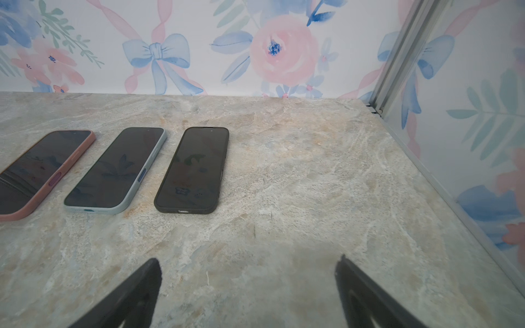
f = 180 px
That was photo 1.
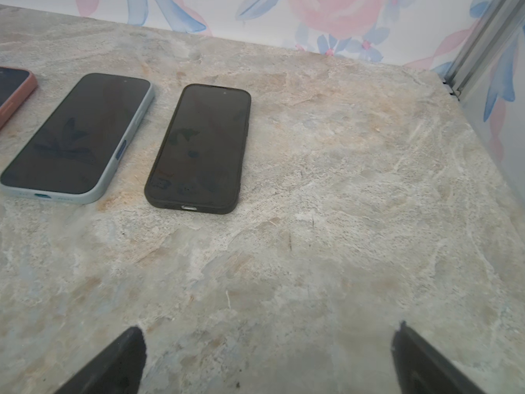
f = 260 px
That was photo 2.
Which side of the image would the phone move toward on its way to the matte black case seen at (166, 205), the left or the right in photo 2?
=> right
